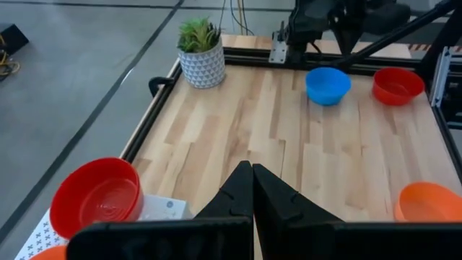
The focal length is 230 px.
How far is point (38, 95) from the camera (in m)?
2.141
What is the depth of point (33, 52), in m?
2.615
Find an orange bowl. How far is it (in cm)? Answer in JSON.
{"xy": [429, 203], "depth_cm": 45.2}
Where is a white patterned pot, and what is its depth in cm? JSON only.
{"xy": [203, 65], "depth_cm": 65.3}
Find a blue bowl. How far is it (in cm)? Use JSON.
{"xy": [328, 81], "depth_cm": 68.0}
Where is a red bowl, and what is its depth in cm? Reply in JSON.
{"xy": [398, 84], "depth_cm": 65.4}
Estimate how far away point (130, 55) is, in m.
2.434
